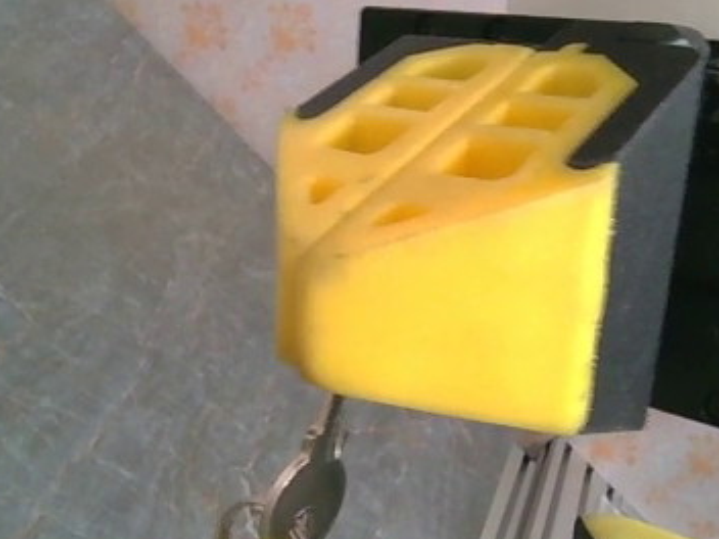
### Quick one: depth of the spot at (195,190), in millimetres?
652 millimetres.

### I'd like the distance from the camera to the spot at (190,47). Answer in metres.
0.809 metres.

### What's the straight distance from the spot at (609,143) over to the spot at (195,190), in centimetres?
58.2 centimetres.

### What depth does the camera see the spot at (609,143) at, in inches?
3.7 inches.

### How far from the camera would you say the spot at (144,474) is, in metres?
0.438 metres.

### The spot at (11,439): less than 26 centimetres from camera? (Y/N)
N.

